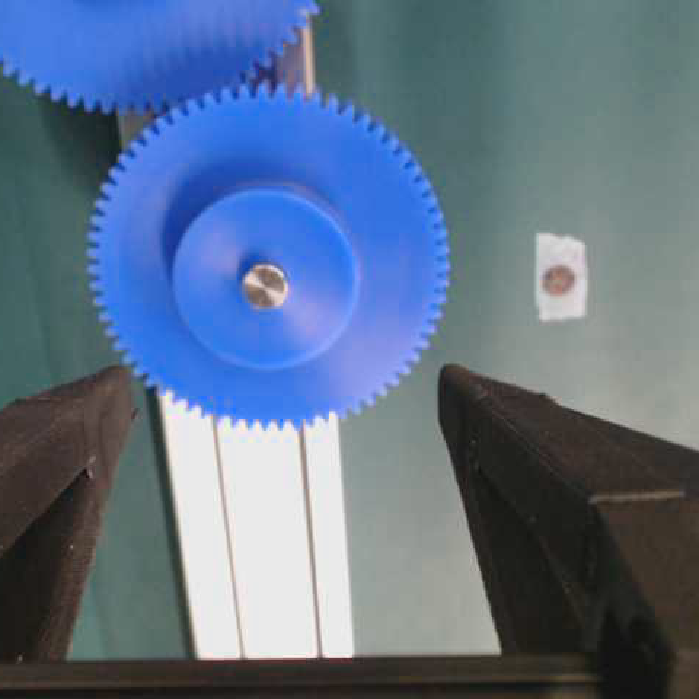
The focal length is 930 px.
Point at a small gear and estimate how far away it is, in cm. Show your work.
Pixel: (268, 254)
Edges: (91, 257), (447, 257)
Apparent size = 447 − 91 = 356 px
Physical size ≈ 10.1 cm
Distance from the camera = focal length × physical size ÷ apparent size = 930 × 10.1 ÷ 356 = 26.4 cm
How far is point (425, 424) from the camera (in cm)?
35.5
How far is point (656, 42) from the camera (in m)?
0.302
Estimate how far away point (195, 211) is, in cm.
25.5
